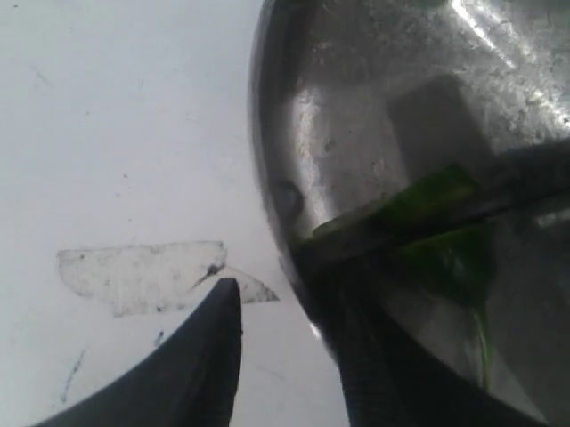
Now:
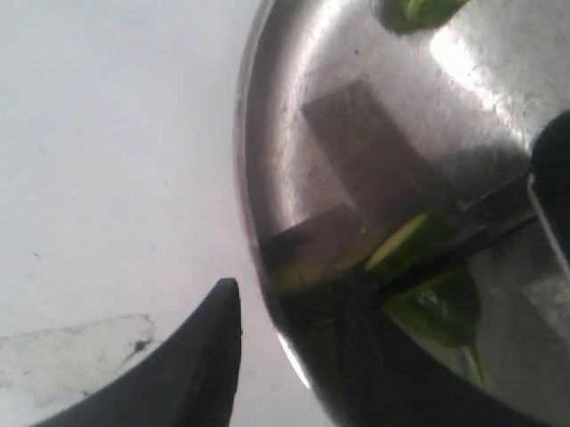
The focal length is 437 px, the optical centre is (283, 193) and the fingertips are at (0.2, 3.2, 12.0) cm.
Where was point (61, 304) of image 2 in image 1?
[142, 224]
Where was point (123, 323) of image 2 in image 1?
[198, 247]
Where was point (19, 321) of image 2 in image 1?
[103, 236]
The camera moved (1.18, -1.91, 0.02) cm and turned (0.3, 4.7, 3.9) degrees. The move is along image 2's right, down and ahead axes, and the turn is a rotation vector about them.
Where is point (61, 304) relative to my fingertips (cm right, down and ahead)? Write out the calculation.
Match in image 1: (142, 224)
Lens distortion: small
Without the rotation = (142, 224) rotated by (-0.3, -4.7, -3.9) degrees = (104, 238)
Shift in y = 238 - 304 = -66 px
Pixels from centre = 238 - 193 = 45 px
Depth = (focal length * move down - pixels from centre * move ahead) / shift = (437 * (-1.91) - 45 * 0.02) / (-66) = (-834.67 - 0.9) / (-66) = -835.57 / (-66) = 12.7 cm
Right of the camera = (x - centre x) * depth / focal length = (61 - 283) * 12.7 / 437 = -6.5 cm
Down from the camera = (y - centre y) * depth / focal length = (304 - 193) * 12.7 / 437 = 3.2 cm
From the fingertips = (right, down, depth) - fingertips = (-6.5, 3.2, 12.7) - (0.2, 3.2, 12.0) = (-6.7, 0.0, 0.7) cm
Between the fingers? no
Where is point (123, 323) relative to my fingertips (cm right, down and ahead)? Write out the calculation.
Match in image 1: (198, 247)
Lens distortion: small
Without the rotation = (198, 247) rotated by (-0.3, -4.7, -3.9) degrees = (164, 257)
Shift in y = 257 - 323 = -66 px
Pixels from centre = 257 - 193 = 64 px
Depth = (focal length * move down - pixels from centre * move ahead) / shift = (437 * (-1.91) - 64 * 0.02) / (-66) = (-834.67 - 1.28) / (-66) = -835.95 / (-66) = 12.7 cm
Right of the camera = (x - centre x) * depth / focal length = (123 - 283) * 12.7 / 437 = -4.6 cm
Down from the camera = (y - centre y) * depth / focal length = (323 - 193) * 12.7 / 437 = 3.8 cm
From the fingertips = (right, down, depth) - fingertips = (-4.6, 3.8, 12.7) - (0.2, 3.2, 12.0) = (-4.8, 0.6, 0.7) cm
Between the fingers? maybe
